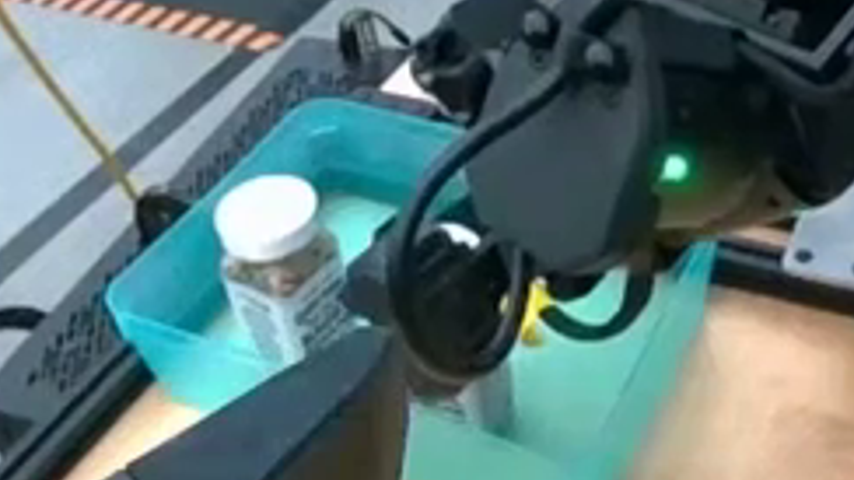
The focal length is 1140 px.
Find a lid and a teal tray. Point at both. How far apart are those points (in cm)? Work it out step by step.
Lid: at (264, 215), depth ≈ 50.6 cm
Teal tray: at (537, 478), depth ≈ 47.7 cm
Gap in the image plane ≈ 16.5 cm
Depth gap = 50.6 − 47.7 = 2.9 cm
Total distance = √(gap in the image plane² + depth gap²) = √(16.5² + 2.9²) = 16.8 cm
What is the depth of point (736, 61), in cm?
31.6
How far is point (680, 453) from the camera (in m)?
0.527
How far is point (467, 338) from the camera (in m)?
0.370
